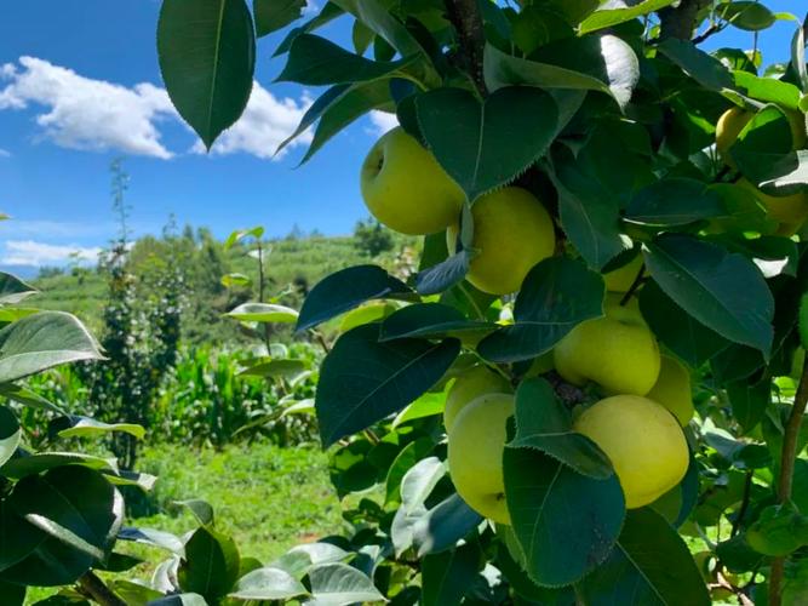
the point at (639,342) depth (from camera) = 0.846 meters
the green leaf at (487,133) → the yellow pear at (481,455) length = 0.211 meters
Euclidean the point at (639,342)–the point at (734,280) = 0.077 meters
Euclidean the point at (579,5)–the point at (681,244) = 0.197 meters
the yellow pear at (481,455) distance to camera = 0.801 meters
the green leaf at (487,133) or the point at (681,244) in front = The green leaf at (487,133)
